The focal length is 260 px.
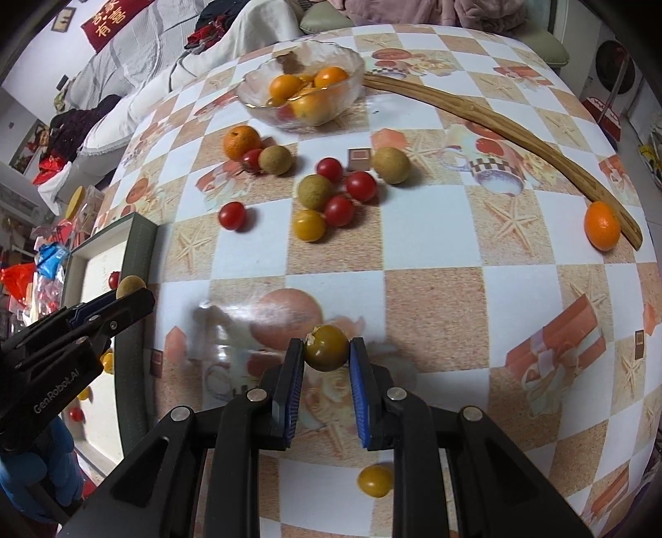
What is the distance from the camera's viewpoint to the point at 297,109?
0.170m

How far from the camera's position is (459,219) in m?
0.152

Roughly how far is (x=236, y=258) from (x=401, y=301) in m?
0.125

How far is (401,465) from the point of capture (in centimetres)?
4.7

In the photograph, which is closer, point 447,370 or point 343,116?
point 447,370

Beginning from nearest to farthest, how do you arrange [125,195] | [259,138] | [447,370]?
[447,370] < [259,138] < [125,195]

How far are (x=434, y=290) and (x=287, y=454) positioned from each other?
142 mm

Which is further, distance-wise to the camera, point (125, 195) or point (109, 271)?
point (125, 195)

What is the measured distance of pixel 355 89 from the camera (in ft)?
0.563

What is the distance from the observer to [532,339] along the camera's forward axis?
4.71 inches

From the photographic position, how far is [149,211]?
0.797ft

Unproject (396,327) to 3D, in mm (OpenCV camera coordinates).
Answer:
(42, 27, 146)

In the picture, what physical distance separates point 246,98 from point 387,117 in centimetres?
13.9

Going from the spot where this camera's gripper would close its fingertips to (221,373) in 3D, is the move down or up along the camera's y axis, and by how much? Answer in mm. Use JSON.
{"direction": "down", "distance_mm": 29}

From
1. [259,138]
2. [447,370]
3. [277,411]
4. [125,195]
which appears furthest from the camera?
[125,195]

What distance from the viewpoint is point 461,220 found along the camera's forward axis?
0.152 meters

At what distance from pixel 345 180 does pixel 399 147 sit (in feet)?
0.203

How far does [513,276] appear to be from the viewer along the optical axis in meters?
0.133

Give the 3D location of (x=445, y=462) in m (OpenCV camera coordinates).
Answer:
(0.066, 0.099, 0.103)

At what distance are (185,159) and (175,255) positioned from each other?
135 millimetres

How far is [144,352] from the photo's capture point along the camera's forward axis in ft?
0.626

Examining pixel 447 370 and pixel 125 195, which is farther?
pixel 125 195

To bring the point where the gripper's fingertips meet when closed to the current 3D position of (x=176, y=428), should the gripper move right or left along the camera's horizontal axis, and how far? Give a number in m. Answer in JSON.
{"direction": "left", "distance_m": 0.043}

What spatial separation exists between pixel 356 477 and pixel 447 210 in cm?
18.6

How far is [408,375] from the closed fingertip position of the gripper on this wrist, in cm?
5.1

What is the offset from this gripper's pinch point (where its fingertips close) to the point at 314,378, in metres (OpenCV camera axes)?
(-0.008, 0.023, 0.020)

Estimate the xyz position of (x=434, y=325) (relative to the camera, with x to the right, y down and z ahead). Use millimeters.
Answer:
(65, 25, 140)
